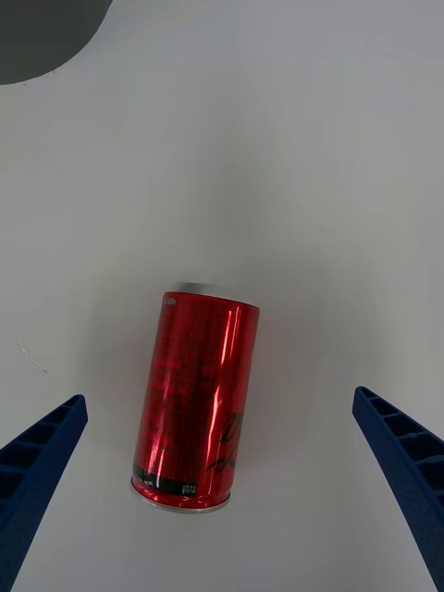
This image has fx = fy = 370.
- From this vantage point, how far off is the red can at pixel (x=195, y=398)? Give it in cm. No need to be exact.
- 17 centimeters
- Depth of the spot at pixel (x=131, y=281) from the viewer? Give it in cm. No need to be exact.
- 23 centimeters
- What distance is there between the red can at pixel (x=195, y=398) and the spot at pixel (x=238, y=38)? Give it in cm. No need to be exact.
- 23 centimeters
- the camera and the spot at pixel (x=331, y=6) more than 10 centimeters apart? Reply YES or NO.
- YES
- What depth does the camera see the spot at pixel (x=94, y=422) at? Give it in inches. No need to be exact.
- 9 inches
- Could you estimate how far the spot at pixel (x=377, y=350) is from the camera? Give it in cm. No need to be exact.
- 21 centimeters
